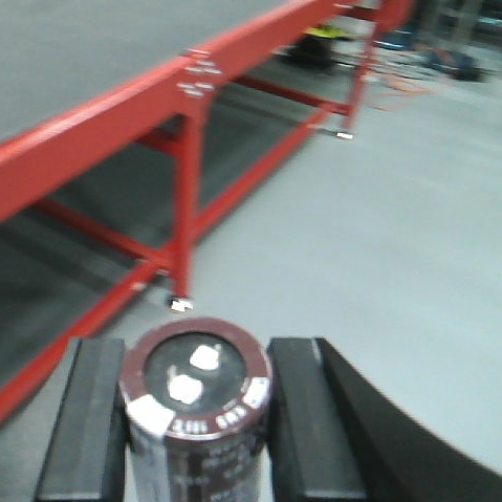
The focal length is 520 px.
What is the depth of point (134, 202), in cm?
187.8
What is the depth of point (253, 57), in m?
1.253
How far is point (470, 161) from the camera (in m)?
2.186
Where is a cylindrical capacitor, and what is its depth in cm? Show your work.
Location: (197, 376)
Edge pixels: (127, 410), (265, 410)
Apparent size = 265 - 127 = 138 px
True size ≈ 2.7 cm
Depth = focal length * true size / apparent size = 520 * 2.7 / 138 = 10.2 cm
